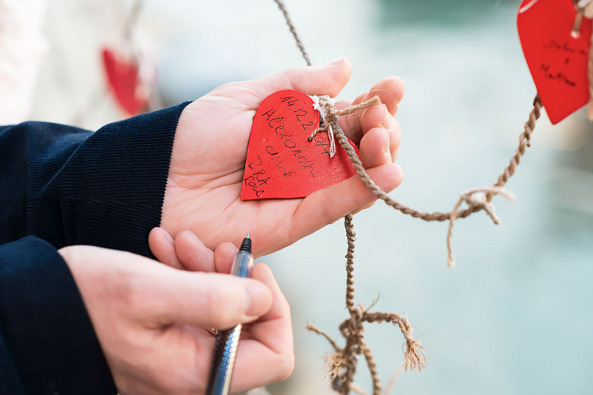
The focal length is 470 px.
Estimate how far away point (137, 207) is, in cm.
30.0
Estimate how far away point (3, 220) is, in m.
0.314
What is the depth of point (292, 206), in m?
0.298
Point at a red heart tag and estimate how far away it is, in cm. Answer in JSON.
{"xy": [290, 151], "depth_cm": 30.6}
